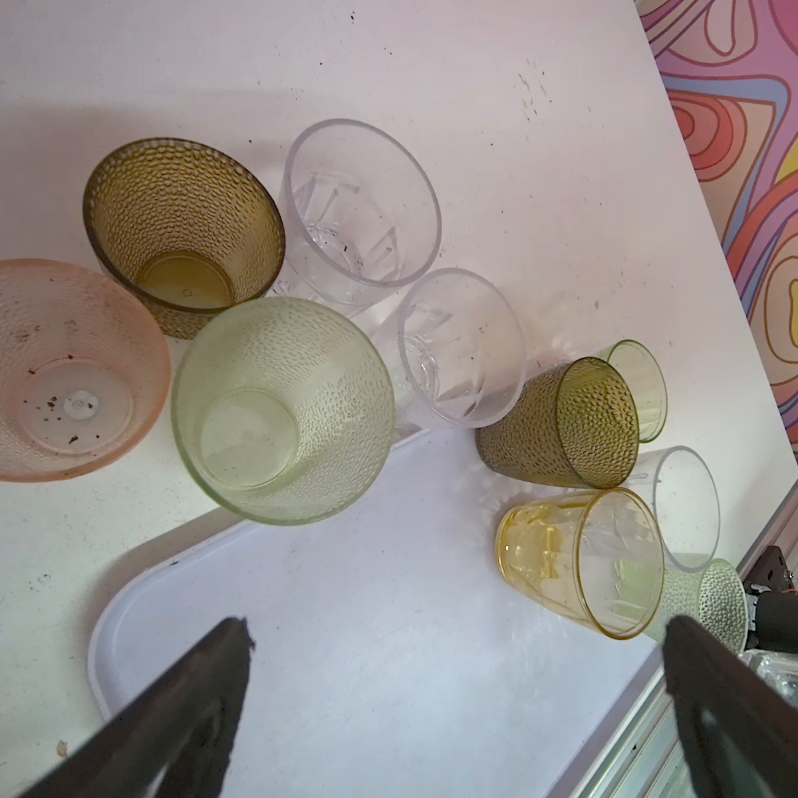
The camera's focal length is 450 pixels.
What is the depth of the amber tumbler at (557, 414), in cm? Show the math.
True span: about 6.9 cm
Edge pixels: (555, 485), (560, 365)
Apparent span = sqrt((560 - 555)^2 + (485 - 365)^2) = 120 px
Depth = focal length * true span / apparent span = 450 * 6.9 / 120 = 25.9 cm
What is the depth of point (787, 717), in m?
0.066
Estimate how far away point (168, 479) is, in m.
0.233
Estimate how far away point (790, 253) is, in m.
0.621
